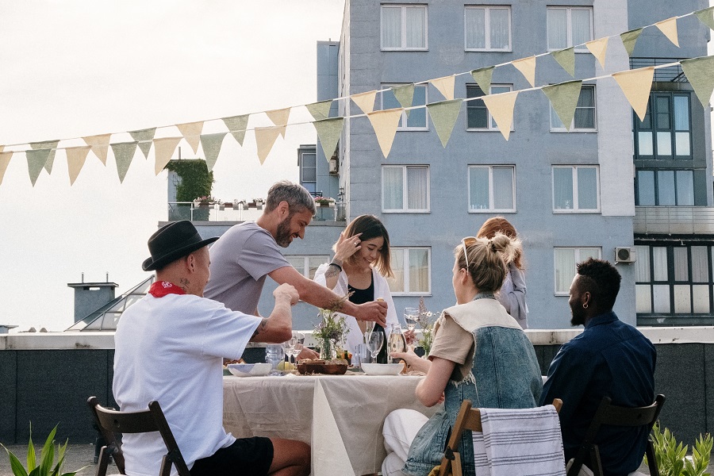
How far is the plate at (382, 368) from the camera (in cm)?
412.1
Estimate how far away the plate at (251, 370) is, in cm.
405.9
